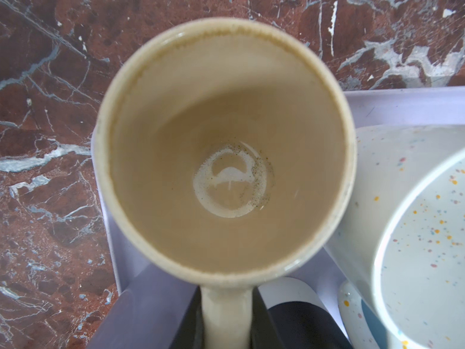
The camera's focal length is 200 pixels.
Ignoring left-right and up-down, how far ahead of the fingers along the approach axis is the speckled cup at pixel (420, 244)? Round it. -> 0.03 m
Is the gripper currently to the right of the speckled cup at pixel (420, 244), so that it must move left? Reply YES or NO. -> NO
